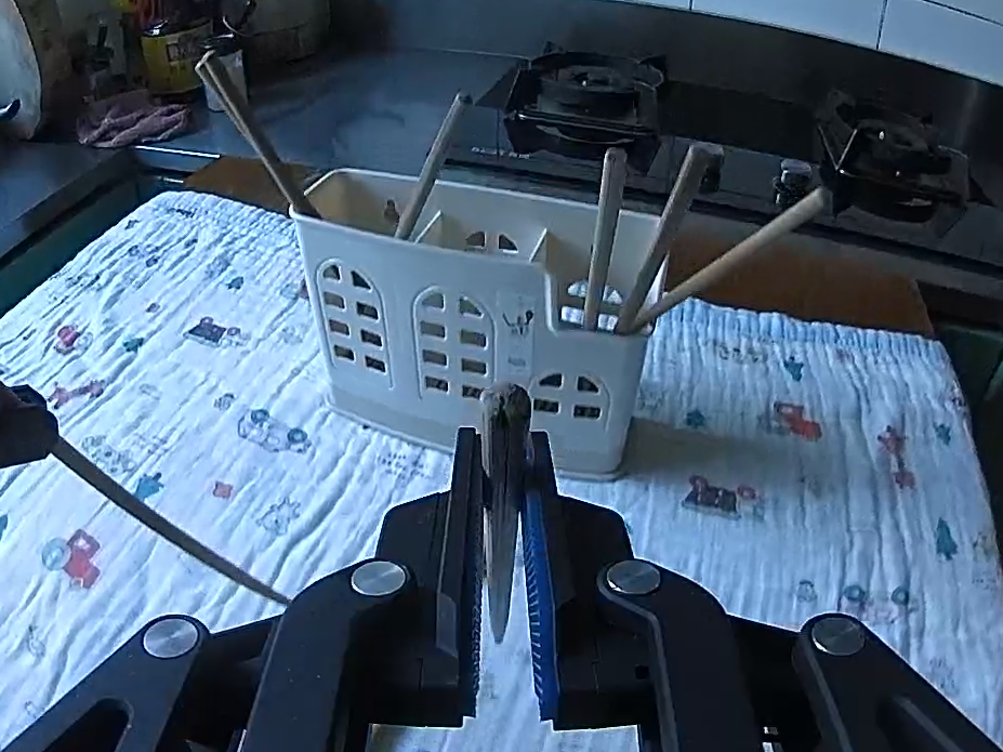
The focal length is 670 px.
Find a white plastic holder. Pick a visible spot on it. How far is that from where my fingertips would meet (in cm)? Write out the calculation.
Where the fingertips would meet: pixel (497, 468), depth: about 12.9 cm
White plastic holder: pixel (454, 312), depth: about 33.0 cm
Forward = object depth - fingertip depth = 33.0 - 12.9 = 20.1 cm
Right of the fingertips: about -1.9 cm
Down from the fingertips: about -2.3 cm
Distance = sqrt(forward^2 + right^2 + down^2) = sqrt(20.1^2 + (-1.9)^2 + (-2.3)^2) = 20.3 cm
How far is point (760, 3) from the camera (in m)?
0.961
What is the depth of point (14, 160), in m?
0.800
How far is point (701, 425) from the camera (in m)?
0.408
